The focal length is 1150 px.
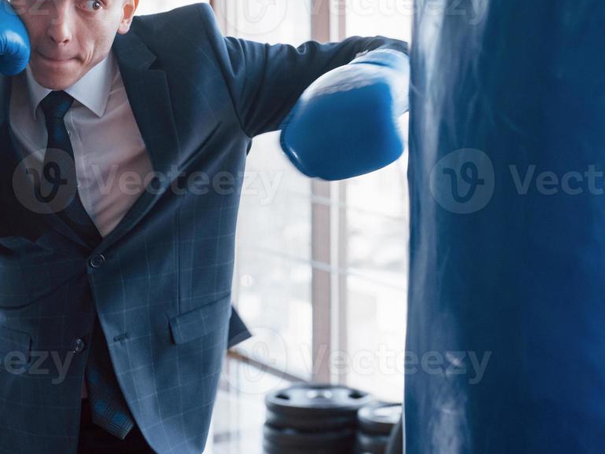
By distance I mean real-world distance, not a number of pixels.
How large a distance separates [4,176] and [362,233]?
4.10 meters

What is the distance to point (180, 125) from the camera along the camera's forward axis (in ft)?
6.24

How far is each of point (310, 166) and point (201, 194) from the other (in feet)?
2.04

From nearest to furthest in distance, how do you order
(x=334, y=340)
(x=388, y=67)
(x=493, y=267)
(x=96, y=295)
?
(x=493, y=267), (x=388, y=67), (x=96, y=295), (x=334, y=340)

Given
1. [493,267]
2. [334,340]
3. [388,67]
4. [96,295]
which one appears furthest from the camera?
[334,340]

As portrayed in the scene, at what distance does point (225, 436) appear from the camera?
5686 millimetres

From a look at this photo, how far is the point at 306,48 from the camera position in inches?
80.0

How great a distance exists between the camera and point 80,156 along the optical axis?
1.88 meters

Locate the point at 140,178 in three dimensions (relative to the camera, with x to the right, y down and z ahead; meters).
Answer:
(-0.27, -0.08, 1.91)

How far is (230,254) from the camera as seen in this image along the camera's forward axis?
2.03 m

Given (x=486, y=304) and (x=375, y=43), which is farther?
(x=375, y=43)

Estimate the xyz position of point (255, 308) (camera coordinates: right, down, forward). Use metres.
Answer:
(-0.27, 0.47, 6.71)

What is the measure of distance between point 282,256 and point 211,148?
449 centimetres

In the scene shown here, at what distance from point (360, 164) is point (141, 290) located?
67 cm

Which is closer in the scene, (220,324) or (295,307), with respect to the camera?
(220,324)

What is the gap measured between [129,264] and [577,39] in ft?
3.13

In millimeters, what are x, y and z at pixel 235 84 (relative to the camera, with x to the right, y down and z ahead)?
(-117, -246, 1984)

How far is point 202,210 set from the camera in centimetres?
196

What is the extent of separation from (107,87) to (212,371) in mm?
523

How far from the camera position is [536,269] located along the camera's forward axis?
117 cm

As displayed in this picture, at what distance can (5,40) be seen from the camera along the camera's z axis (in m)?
1.59

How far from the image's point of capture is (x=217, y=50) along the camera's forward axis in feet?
6.57

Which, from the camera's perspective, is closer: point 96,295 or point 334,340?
point 96,295
